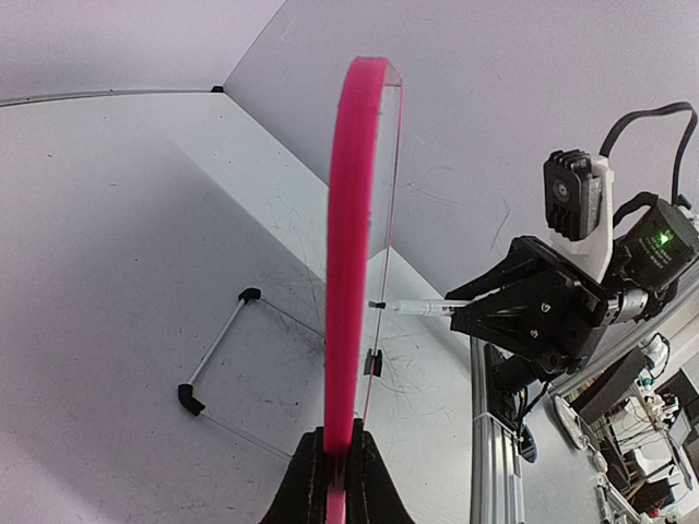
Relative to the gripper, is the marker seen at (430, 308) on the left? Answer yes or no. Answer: No
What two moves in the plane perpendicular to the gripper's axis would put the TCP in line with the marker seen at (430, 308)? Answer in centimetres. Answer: Right 5.4 centimetres, then down 3.6 centimetres
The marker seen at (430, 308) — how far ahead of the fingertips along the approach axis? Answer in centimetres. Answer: 12.2 centimetres
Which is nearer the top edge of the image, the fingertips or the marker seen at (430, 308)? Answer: The marker seen at (430, 308)
